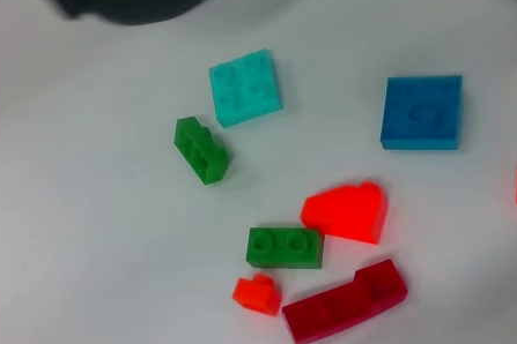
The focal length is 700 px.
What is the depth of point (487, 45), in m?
0.32
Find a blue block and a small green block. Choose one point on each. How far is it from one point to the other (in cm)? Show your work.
Blue block: at (423, 105), depth ≈ 30.3 cm
Small green block: at (274, 247), depth ≈ 29.9 cm
Difference across the image ≈ 8.9 cm
Depth difference = 30.3 - 29.9 = 0.4 cm
Total distance = sqrt(difference across the image^2 + depth difference^2) = sqrt(8.9^2 + 0.4^2) = 8.9 cm
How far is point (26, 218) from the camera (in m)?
0.36
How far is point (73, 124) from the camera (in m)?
0.38
